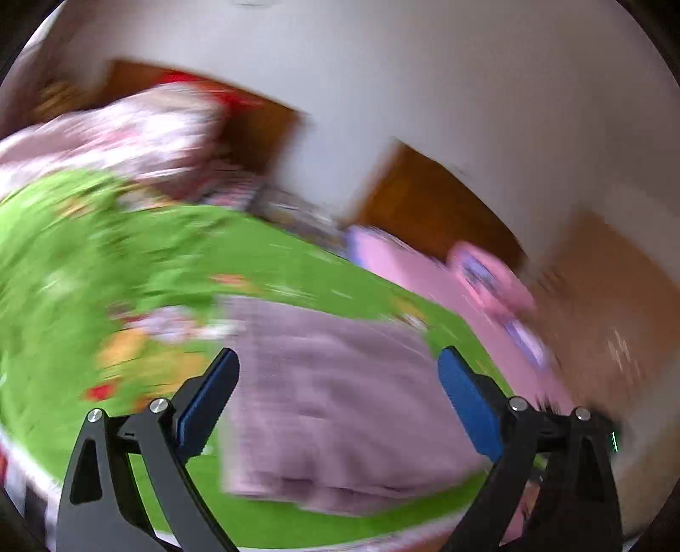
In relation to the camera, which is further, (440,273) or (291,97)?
(440,273)

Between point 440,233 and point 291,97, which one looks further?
point 440,233

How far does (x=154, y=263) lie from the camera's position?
0.984 feet

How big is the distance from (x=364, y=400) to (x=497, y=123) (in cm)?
215.5

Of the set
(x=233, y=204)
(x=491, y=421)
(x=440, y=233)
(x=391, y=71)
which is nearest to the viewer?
(x=491, y=421)

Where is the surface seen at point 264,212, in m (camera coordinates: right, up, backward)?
(-0.365, 0.324, -1.214)

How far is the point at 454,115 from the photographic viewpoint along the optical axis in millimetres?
1436

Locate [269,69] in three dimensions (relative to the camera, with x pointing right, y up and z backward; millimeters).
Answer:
(-410, 1220, -1127)

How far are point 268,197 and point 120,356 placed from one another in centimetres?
130.6

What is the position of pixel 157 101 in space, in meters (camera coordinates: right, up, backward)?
(-0.874, 0.853, -0.808)

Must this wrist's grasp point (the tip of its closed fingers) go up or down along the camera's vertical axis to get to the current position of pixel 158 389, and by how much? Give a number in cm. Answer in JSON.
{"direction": "down", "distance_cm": 6.8}

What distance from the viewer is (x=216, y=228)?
0.464 meters

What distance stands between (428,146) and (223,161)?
1326mm

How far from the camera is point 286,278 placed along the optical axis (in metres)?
0.465

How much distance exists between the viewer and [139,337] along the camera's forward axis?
0.686 feet

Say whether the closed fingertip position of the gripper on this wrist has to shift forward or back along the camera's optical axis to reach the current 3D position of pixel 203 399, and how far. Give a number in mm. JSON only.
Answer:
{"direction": "back", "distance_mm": 57}

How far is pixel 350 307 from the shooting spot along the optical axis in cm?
51.1

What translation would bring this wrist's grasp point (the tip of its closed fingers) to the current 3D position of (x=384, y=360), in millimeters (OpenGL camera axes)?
(63, -78, -217)

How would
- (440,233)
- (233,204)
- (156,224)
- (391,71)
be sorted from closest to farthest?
(156,224), (233,204), (391,71), (440,233)

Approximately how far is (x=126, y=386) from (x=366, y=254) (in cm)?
121.2

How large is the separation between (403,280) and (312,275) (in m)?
0.684

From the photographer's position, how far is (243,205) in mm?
1065

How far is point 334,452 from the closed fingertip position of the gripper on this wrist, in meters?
0.128

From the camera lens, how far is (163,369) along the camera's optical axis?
203mm

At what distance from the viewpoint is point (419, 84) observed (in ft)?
4.255

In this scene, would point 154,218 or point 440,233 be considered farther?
point 440,233

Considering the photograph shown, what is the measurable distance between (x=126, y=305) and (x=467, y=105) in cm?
206.4
